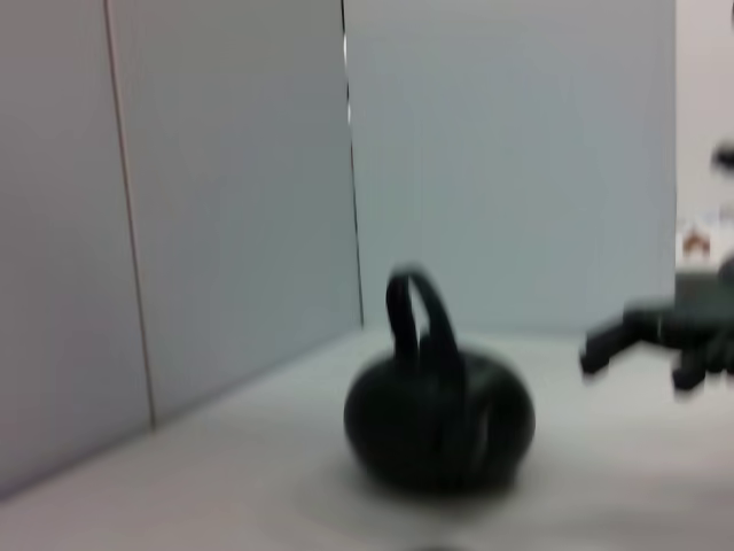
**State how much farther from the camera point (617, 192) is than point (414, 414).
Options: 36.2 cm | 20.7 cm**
36.2 cm

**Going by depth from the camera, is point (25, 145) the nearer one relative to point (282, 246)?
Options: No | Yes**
Yes

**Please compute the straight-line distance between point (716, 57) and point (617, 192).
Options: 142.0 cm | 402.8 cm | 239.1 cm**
142.0 cm

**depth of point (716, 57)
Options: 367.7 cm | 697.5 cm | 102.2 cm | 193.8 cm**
193.8 cm

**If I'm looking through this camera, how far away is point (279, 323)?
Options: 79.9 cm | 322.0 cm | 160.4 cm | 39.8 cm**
79.9 cm

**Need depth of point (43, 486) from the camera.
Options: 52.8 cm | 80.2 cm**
52.8 cm

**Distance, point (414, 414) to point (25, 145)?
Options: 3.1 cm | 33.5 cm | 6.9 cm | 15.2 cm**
33.5 cm

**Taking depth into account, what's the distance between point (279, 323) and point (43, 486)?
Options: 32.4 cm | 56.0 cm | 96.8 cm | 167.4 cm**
32.4 cm

